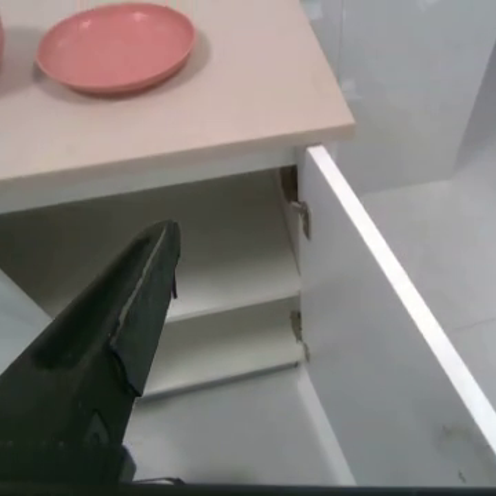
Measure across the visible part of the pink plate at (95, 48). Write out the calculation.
True span ≈ 16.6 cm
Opposite edges: (39, 48), (192, 48)
Span in pixels = 192 - 39 = 153 px
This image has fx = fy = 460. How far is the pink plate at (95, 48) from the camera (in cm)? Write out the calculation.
Distance = focal length × true span / span in pixels = 460 × 16.6 / 153 = 49.9 cm
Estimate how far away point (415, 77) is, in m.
1.15
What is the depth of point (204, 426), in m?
1.02
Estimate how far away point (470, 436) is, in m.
0.34
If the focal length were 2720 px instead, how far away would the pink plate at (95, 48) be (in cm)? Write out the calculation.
Distance = focal length × true span / span in pixels = 2720 × 16.6 / 153 = 295.1 cm
